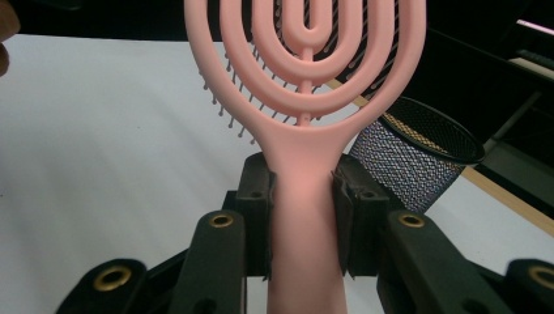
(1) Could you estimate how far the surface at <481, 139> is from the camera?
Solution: Approx. 57.4 inches
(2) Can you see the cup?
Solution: Yes
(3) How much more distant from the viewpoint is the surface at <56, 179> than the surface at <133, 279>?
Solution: Approx. 5.8 inches
